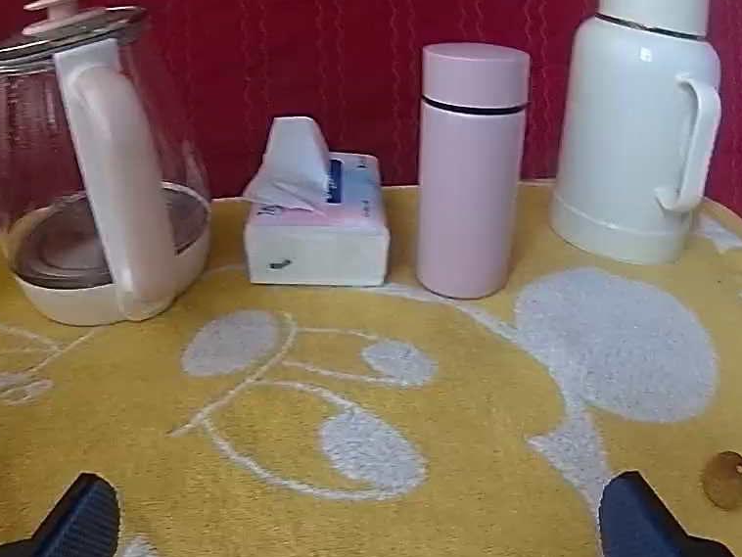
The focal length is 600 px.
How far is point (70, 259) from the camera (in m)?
0.356
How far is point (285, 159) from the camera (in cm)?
44.4
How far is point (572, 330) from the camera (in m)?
0.356
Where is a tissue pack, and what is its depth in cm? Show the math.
Position in the image: (336, 242)
Endpoints: (248, 219), (386, 219)
Size in pixels = 386 - 248 = 138 px
Physical size ≈ 8.9 cm
Distance from the camera = focal length × physical size / size in pixels = 600 × 8.9 / 138 = 38.7 cm
